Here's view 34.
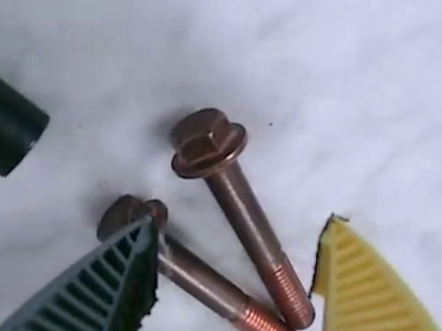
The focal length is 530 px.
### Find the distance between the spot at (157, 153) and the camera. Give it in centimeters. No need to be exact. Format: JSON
{"result_cm": 13}

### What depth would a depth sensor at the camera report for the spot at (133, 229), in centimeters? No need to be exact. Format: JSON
{"result_cm": 12}

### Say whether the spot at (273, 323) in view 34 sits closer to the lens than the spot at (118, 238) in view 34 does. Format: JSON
{"result": false}

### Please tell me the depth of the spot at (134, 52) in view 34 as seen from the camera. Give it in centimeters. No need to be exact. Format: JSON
{"result_cm": 12}

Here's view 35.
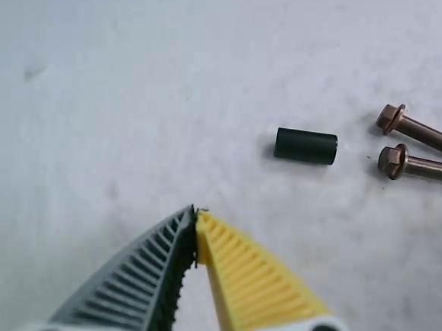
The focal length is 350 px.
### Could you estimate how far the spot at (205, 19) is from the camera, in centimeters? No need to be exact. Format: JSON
{"result_cm": 25}

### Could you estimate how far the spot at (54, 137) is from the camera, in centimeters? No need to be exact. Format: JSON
{"result_cm": 20}

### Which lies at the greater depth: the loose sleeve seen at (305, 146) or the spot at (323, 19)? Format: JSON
{"result": "spot at (323, 19)"}

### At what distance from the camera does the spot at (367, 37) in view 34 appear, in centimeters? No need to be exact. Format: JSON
{"result_cm": 13}

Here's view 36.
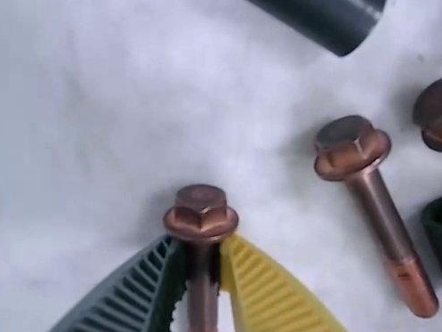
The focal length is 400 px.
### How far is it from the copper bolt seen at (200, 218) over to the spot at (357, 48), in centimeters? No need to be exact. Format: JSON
{"result_cm": 6}

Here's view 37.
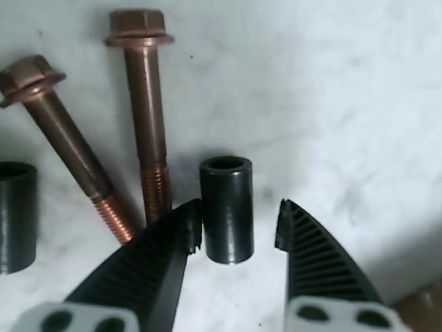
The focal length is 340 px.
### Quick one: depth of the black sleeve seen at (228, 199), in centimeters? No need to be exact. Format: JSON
{"result_cm": 11}

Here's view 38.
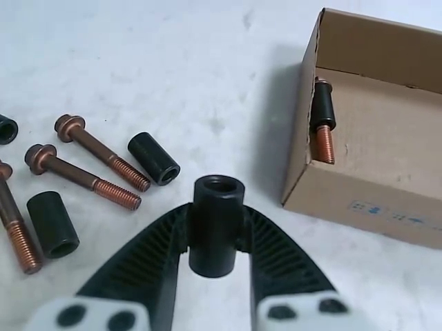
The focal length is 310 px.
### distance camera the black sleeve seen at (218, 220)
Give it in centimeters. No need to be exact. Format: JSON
{"result_cm": 11}

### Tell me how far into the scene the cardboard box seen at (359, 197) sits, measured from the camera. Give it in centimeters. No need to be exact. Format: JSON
{"result_cm": 15}

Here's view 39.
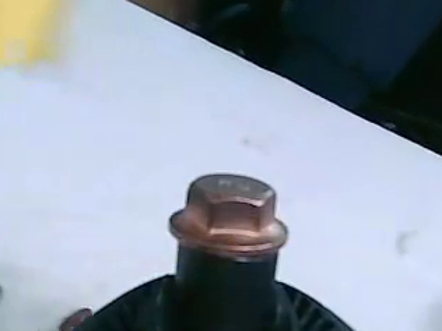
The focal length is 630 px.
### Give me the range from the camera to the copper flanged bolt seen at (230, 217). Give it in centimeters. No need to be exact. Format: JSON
{"result_cm": 11}

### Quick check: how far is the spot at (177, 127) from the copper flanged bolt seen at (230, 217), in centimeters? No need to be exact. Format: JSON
{"result_cm": 26}

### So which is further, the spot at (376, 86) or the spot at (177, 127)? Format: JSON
{"result": "spot at (376, 86)"}

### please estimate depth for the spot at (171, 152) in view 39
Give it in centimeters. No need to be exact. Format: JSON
{"result_cm": 34}

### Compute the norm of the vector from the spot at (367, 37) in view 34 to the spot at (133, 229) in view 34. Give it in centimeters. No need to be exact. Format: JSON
{"result_cm": 7}

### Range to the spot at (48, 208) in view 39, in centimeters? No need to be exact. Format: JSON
{"result_cm": 29}

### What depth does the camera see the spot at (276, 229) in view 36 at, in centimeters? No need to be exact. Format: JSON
{"result_cm": 12}

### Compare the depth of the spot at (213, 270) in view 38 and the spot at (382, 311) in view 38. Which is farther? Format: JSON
{"result": "spot at (382, 311) in view 38"}

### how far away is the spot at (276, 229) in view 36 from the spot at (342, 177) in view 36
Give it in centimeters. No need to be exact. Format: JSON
{"result_cm": 3}

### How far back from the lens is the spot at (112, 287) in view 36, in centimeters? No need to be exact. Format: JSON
{"result_cm": 10}

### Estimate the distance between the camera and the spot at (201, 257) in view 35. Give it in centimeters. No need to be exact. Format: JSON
{"result_cm": 12}

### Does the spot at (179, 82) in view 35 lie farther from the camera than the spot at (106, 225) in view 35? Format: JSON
{"result": true}

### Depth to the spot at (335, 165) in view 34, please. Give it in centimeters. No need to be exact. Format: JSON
{"result_cm": 15}

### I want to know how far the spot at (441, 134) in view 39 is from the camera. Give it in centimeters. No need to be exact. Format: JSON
{"result_cm": 49}

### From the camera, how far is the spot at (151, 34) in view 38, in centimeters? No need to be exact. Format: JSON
{"result_cm": 27}

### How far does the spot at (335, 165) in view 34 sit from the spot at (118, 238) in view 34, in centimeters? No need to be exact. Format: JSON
{"result_cm": 6}

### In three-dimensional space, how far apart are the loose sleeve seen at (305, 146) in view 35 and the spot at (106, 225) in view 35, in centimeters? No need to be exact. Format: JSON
{"result_cm": 11}

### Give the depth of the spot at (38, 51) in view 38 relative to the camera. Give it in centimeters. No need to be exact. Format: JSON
{"result_cm": 25}

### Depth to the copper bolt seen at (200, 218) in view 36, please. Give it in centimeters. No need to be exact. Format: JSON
{"result_cm": 10}

